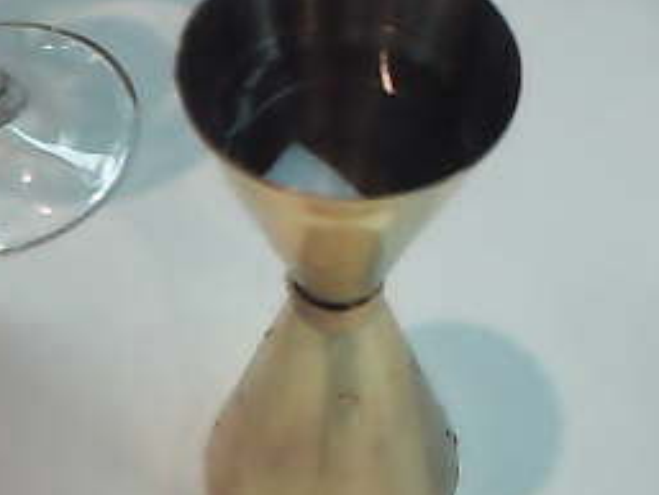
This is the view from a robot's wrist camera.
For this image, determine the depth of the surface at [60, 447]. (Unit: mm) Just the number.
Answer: 246
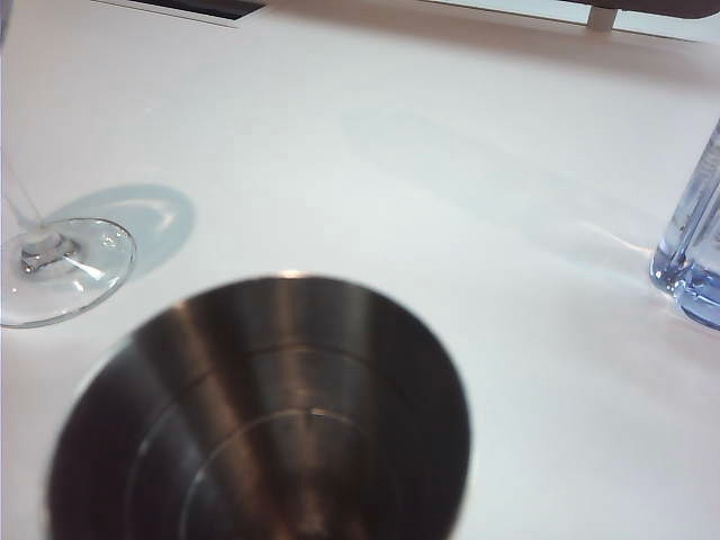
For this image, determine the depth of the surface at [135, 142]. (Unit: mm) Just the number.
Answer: 334
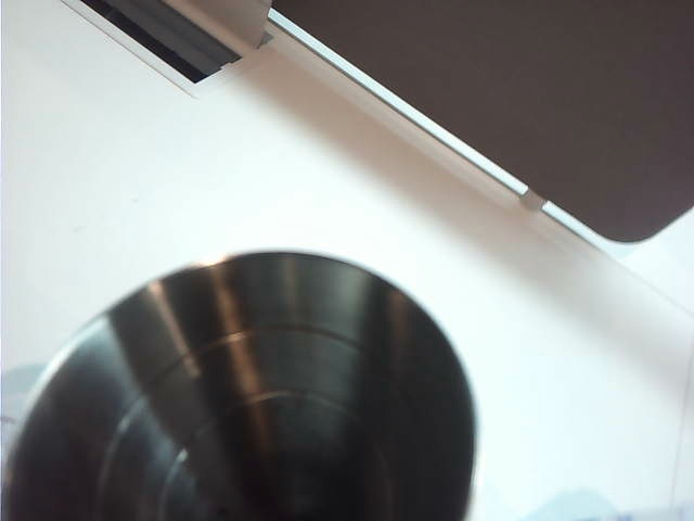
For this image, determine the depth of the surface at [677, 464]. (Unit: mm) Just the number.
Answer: 385
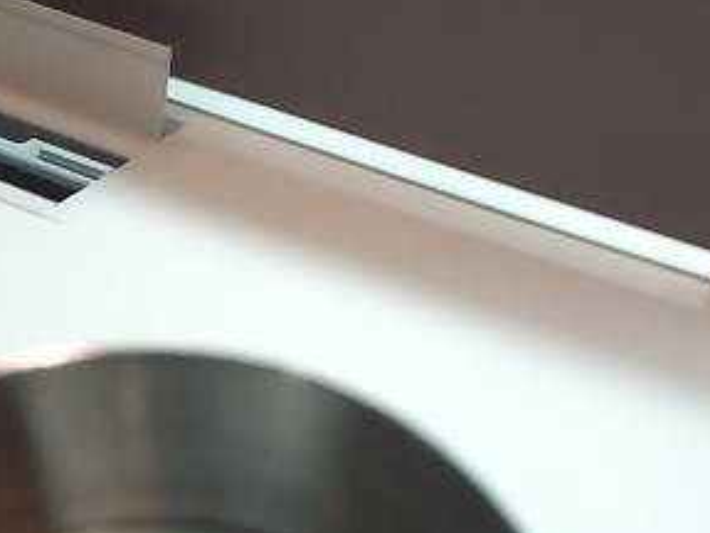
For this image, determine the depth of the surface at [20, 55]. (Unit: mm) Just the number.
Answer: 648
